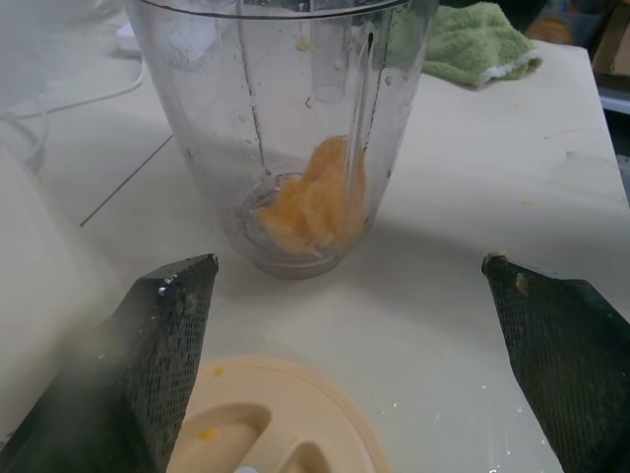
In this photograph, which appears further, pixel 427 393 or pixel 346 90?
pixel 427 393

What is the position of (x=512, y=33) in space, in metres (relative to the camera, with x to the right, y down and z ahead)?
(0.228, -0.236, 0.437)

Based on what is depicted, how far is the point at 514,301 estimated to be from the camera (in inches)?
3.40

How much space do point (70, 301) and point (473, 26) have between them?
1.588 ft

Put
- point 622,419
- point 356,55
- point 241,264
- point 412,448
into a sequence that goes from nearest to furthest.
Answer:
point 622,419 → point 356,55 → point 412,448 → point 241,264

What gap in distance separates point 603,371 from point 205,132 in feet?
0.474

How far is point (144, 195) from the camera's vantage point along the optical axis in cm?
29.6

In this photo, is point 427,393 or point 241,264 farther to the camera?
point 241,264

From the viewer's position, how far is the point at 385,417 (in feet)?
0.609

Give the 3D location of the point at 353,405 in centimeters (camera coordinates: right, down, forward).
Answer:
(1.9, 7.9, 18.2)

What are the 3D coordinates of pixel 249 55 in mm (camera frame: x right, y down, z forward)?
(-20, -58, 123)

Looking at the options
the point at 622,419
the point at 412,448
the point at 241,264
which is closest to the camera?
the point at 622,419

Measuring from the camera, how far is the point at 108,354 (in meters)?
0.057

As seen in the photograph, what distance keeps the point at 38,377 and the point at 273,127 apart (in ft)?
0.461

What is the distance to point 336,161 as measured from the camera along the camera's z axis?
6.66 inches

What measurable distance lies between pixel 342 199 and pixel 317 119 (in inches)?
2.18

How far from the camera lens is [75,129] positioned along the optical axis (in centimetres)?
35.3

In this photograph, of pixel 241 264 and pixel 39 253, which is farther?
pixel 241 264

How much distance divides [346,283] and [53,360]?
0.510 ft

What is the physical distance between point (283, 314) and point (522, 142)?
0.905 feet

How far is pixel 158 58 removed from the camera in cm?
13.9

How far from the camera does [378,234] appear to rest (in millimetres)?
268

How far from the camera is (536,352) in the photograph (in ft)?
0.256
